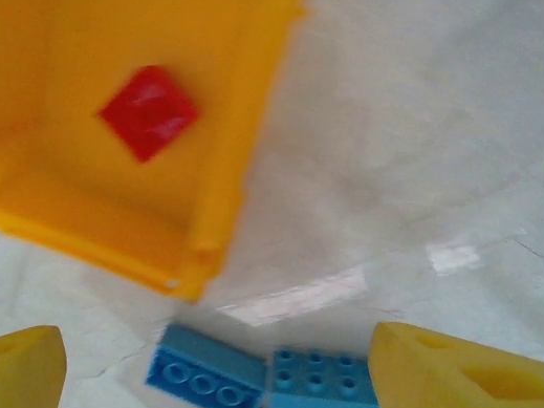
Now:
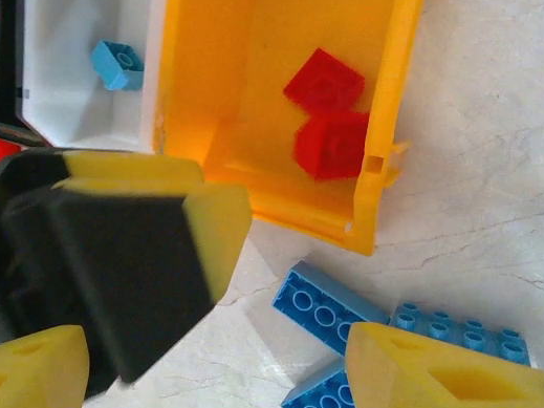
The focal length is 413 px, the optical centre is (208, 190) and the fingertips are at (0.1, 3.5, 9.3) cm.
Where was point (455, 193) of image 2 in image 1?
[311, 239]
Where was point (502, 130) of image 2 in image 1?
[351, 172]
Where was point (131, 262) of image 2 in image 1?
out of view
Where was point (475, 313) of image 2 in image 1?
[345, 348]
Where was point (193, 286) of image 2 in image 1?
out of view
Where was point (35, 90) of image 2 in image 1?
out of view
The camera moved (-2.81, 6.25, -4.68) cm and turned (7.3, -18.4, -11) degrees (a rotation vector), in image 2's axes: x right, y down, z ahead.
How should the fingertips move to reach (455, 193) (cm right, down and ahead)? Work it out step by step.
In image 1: (311, 239)
Lens distortion: small
Without the rotation = (311, 239) rotated by (-7.3, 18.4, 11) degrees = (455, 342)
Disparity in y = 342 - 193 = 149 px
Pixels from centre = 342 - 190 = 152 px
Depth = (focal length · move down - pixels from centre · move ahead) / disparity = (413 · 6.25 - 152 · (-4.68)) / 149 = (2581.25 - (-711.36)) / 149 = 3292.61 / 149 = 22.1 cm
Right of the camera = (x - centre x) · depth / focal length = (455 - 208) · 22.1 / 413 = 13.2 cm
Down from the camera = (y - centre y) · depth / focal length = (193 - 190) · 22.1 / 413 = 0.2 cm
Offset = (right, down, depth) - fingertips = (13.2, 0.2, 22.1) - (0.1, 3.5, 9.3) = (13.1, -3.3, 12.8) cm
Between the fingers? no
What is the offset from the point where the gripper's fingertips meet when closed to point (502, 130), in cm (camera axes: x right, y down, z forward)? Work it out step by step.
In image 1: (351, 172)
Lens distortion: small
Without the rotation = (351, 172) rotated by (-7.3, 18.4, 11) degrees = (522, 274)
Disparity in y = 274 - 130 = 144 px
Pixels from centre = 274 - 190 = 84 px
Depth = (focal length · move down - pixels from centre · move ahead) / disparity = (413 · 6.25 - 84 · (-4.68)) / 144 = (2581.25 - (-393.12)) / 144 = 2974.37 / 144 = 20.7 cm
Right of the camera = (x - centre x) · depth / focal length = (502 - 208) · 20.7 / 413 = 14.7 cm
Down from the camera = (y - centre y) · depth / focal length = (130 - 190) · 20.7 / 413 = -3.0 cm
Offset = (right, down, depth) - fingertips = (14.7, -3.0, 20.7) - (0.1, 3.5, 9.3) = (14.6, -6.5, 11.4) cm
Between the fingers? no
